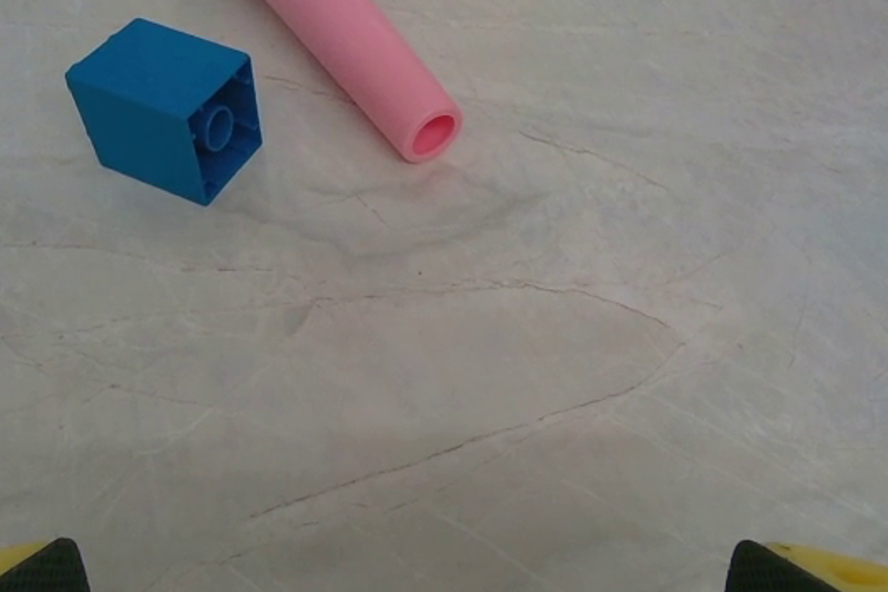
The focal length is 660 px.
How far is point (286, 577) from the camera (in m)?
0.135
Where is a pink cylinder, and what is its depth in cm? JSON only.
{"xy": [335, 37], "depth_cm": 20.6}
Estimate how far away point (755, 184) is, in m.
0.211
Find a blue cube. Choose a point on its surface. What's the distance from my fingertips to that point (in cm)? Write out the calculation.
Where the fingertips would meet: at (405, 580), depth ~ 9.3 cm
Blue cube: at (168, 111), depth ~ 16.7 cm
Forward = object depth - fingertip depth = 16.7 - 9.3 = 7.4 cm
Right of the fingertips ~ -6.0 cm
Down from the fingertips ~ -9.1 cm
Straight-line distance = sqrt(forward**2 + right**2 + down**2) = sqrt(7.4**2 + (-6.0)**2 + (-9.1)**2) = 13.2 cm
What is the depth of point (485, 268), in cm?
18.5
